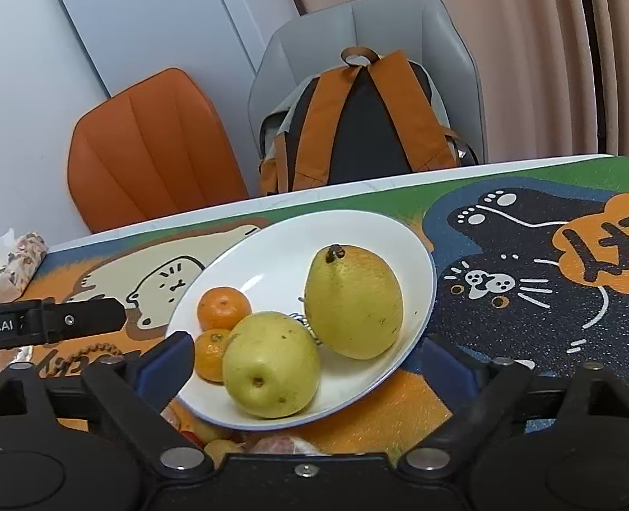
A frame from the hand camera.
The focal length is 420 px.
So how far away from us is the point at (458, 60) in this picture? 61.3 centimetres
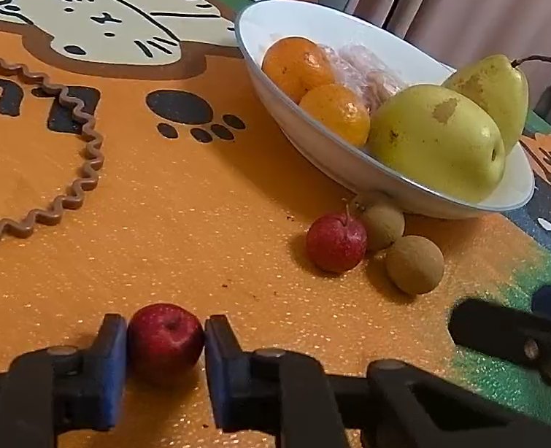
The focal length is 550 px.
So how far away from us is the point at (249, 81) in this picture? 33.3 centimetres
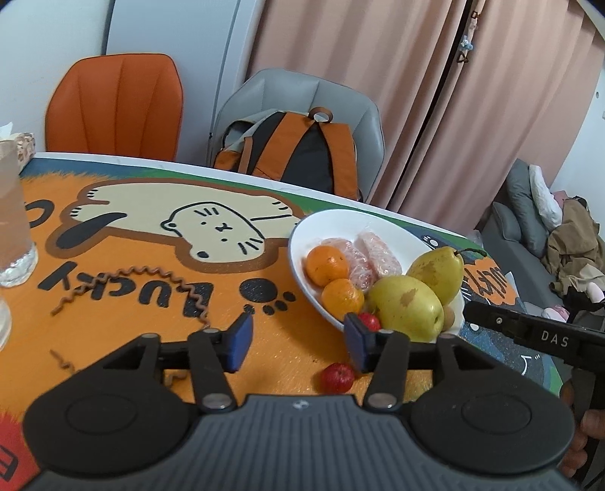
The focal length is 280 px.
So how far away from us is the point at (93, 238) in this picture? 24.9 centimetres
